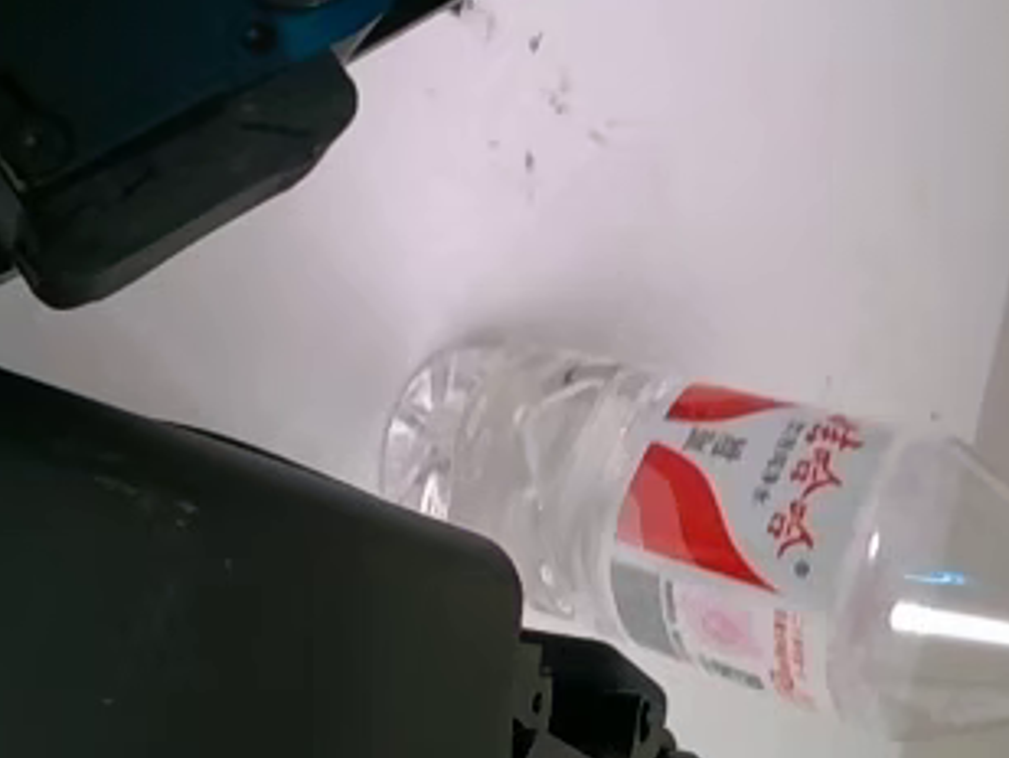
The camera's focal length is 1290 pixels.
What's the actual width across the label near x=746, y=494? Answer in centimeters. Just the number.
4
